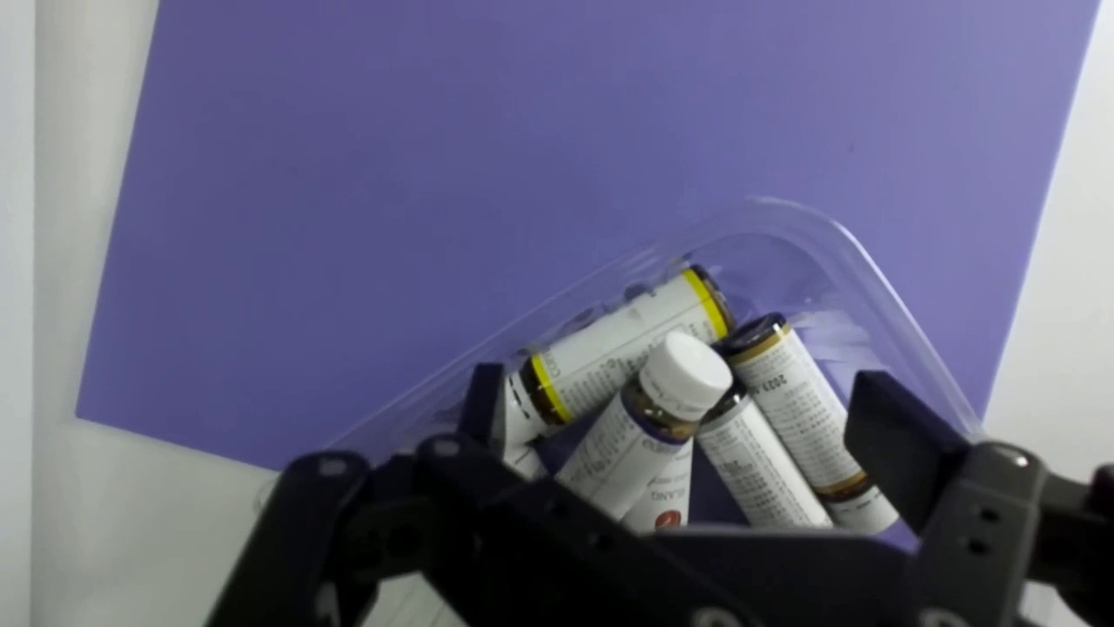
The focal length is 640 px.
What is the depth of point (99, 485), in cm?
25.1
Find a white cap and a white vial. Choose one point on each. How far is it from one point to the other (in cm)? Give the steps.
White cap: pixel (686, 373), depth ≈ 17.1 cm
White vial: pixel (647, 423), depth ≈ 17.9 cm
Difference across the image ≈ 1.7 cm
Depth difference = 17.9 - 17.1 = 0.8 cm
Straight-line distance = sqrt(difference across the image^2 + depth difference^2) = sqrt(1.7^2 + 0.8^2) = 1.9 cm
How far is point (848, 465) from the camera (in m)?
0.211
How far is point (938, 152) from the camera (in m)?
0.231
